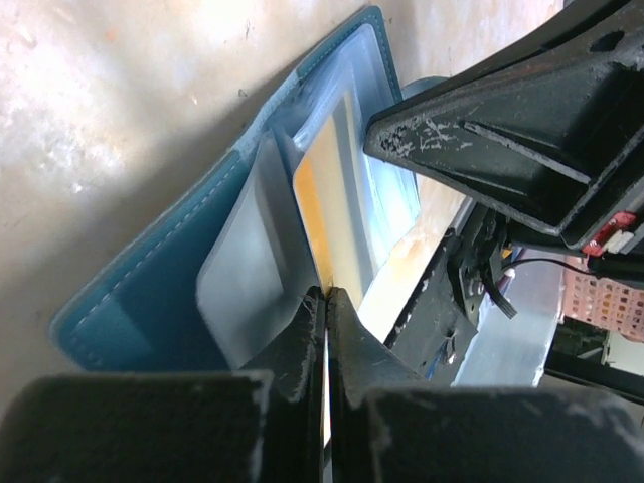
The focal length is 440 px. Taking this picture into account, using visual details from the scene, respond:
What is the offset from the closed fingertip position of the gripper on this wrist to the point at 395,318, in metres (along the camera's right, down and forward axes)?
(0.039, 0.023, 0.091)

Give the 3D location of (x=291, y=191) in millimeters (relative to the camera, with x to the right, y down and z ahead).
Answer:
(-9, -15, 127)

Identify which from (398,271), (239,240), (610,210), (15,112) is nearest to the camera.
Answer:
(15,112)

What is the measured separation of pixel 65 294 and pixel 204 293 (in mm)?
30

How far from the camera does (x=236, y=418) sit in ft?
0.105

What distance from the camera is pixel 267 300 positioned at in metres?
0.125

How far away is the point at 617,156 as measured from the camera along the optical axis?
5.48 inches

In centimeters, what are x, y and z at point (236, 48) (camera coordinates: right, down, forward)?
(-2.4, -5.4, 12.2)

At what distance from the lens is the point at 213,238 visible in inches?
4.64

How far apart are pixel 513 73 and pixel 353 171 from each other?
0.061 m

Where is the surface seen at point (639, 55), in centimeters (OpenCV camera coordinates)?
(9.2, -5.4, 12.3)

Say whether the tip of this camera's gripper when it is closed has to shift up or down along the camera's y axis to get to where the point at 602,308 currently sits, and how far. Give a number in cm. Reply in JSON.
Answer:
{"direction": "down", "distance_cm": 9.7}

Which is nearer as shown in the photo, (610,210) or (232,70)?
(232,70)

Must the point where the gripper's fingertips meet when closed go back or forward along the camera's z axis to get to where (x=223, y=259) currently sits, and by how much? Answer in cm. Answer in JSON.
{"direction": "back", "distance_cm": 4.0}

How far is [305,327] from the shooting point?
0.354 feet

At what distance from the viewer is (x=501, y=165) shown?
6.31 inches

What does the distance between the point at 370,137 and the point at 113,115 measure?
0.292 feet

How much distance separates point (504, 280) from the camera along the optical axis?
1.347ft

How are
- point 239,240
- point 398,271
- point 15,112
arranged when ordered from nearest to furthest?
point 15,112
point 239,240
point 398,271

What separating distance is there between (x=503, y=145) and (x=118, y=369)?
0.140 metres

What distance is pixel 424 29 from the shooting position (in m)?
0.206

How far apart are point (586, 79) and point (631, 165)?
0.103 feet

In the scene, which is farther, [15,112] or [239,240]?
[239,240]

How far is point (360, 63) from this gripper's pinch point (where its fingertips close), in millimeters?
85

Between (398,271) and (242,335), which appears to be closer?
(242,335)

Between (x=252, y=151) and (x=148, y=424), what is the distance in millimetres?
98

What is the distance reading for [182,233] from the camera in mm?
110
